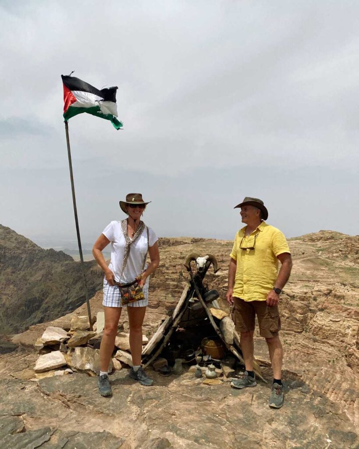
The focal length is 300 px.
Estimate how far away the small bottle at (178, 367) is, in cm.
535.2
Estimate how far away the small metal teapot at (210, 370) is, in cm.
501.6
